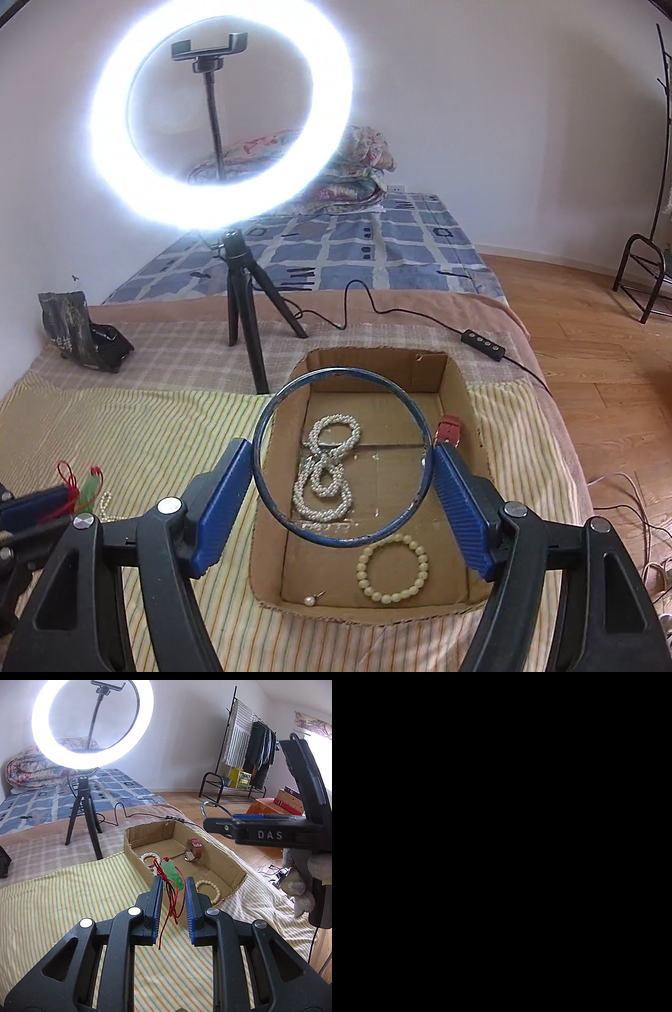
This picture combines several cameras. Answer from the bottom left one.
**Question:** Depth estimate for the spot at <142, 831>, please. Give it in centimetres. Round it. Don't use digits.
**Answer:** forty centimetres

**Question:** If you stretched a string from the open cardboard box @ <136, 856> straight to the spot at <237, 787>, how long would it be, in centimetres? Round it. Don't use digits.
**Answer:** two hundred seventeen centimetres

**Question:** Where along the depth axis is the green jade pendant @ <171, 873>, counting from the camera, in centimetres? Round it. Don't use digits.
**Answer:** thirteen centimetres

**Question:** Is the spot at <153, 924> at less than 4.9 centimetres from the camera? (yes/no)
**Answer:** no

